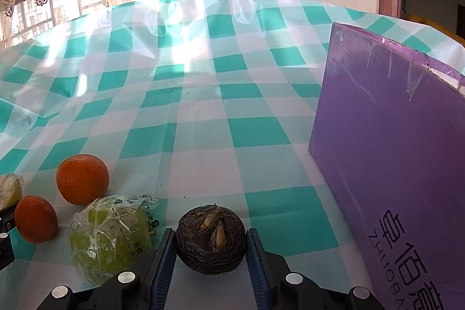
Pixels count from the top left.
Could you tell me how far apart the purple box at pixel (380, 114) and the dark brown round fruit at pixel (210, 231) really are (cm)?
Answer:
about 10.4 centimeters
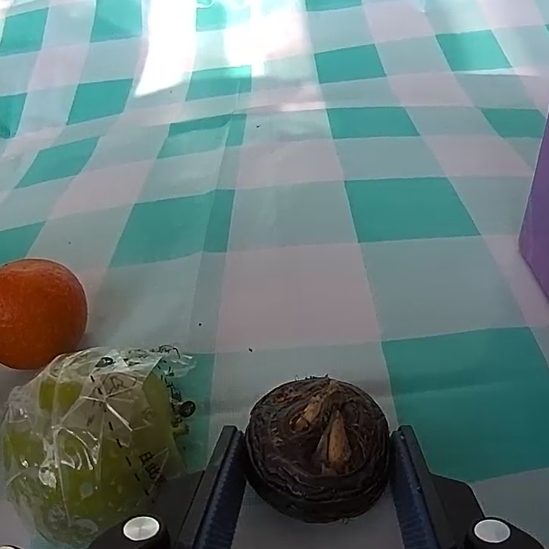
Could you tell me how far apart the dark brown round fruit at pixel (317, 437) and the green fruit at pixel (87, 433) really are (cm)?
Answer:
about 5.5 centimeters
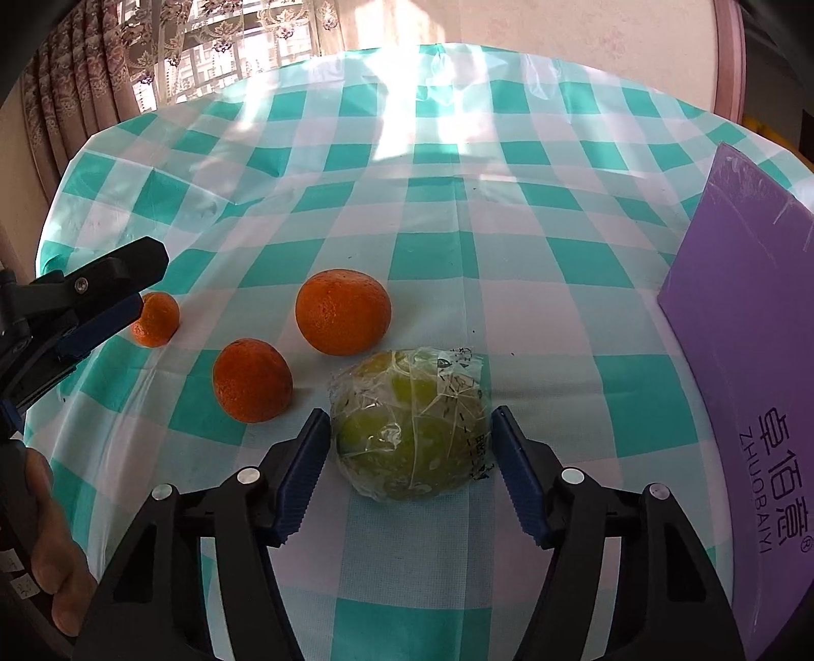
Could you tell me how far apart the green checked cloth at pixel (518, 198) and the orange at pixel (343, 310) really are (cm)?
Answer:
about 22.0 centimeters
